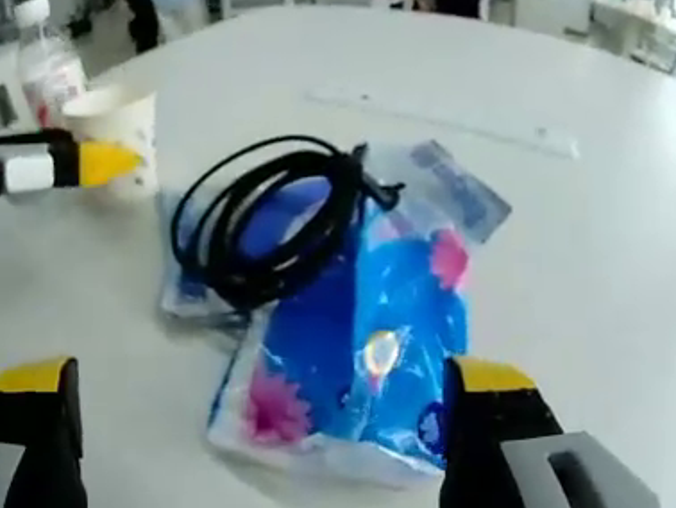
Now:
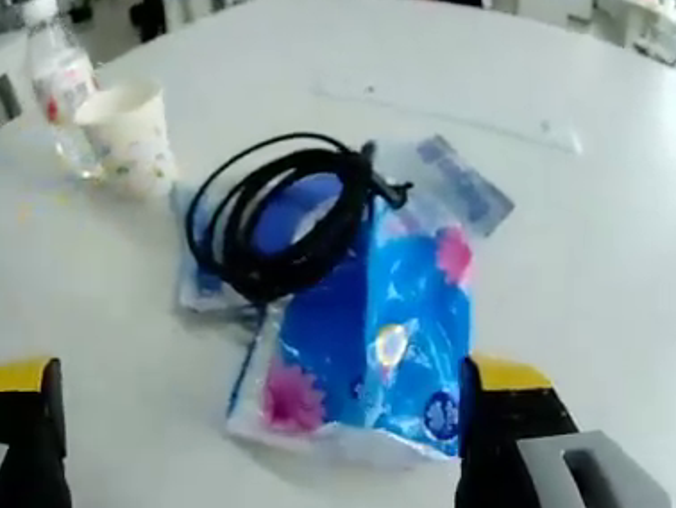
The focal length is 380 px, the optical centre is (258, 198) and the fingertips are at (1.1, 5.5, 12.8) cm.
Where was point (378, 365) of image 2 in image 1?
[367, 374]
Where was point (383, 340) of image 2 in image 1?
[372, 348]
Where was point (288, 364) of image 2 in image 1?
[272, 372]
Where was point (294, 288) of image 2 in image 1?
[280, 294]
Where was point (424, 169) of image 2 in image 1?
[418, 173]
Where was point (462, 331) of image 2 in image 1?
[458, 339]
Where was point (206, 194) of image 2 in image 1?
[193, 197]
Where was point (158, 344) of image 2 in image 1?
[140, 351]
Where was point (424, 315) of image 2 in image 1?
[417, 322]
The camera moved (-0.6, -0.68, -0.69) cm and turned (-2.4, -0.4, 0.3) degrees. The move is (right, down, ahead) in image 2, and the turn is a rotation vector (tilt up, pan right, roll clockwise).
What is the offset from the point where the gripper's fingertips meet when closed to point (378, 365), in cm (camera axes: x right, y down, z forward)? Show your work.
Same point in image 1: (367, 374)
Lens distortion: too large to triangulate
Depth by eye: about 12.6 cm
Right of the camera: about 4.5 cm
Down from the camera: about 6.2 cm
From the fingertips = (right, down, depth) - fingertips = (4.5, 6.2, 12.6) - (1.1, 5.5, 12.8) = (3.4, 0.7, -0.2) cm
Between the fingers? maybe
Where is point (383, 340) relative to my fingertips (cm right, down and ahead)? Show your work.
Same point in image 1: (372, 348)
Lens distortion: too large to triangulate
Depth by eye: about 13.6 cm
Right of the camera: about 4.9 cm
Down from the camera: about 5.6 cm
From the fingertips = (right, down, depth) - fingertips = (4.9, 5.6, 13.6) - (1.1, 5.5, 12.8) = (3.8, 0.1, 0.8) cm
Between the fingers? maybe
